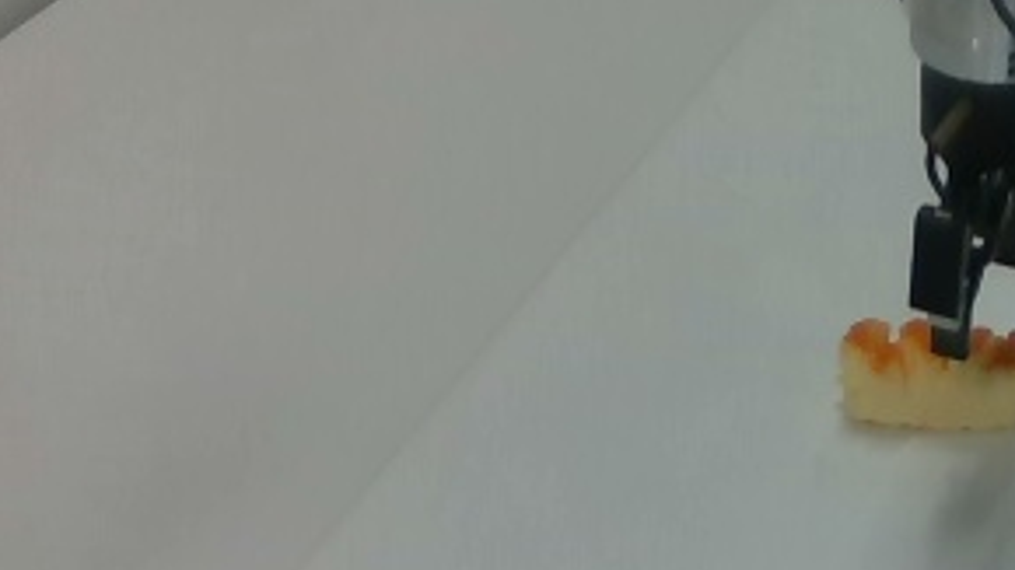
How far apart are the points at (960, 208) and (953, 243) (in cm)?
2.1
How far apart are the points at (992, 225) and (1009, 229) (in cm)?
9.2
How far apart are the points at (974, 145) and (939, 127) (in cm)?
2.1
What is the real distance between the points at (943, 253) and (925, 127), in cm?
6.6
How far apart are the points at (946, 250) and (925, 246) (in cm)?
1.1
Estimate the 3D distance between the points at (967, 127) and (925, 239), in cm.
6.0
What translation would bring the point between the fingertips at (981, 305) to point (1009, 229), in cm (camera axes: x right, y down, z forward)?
1.7, -4.4, 1.4
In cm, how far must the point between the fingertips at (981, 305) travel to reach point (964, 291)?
7.3
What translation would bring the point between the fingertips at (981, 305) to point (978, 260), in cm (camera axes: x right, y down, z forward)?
-0.9, -1.9, -7.3
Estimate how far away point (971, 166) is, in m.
1.082
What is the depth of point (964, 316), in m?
1.128
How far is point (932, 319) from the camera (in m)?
1.130
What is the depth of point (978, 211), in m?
1.094
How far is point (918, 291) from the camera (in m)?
1.100
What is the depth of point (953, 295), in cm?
109.1
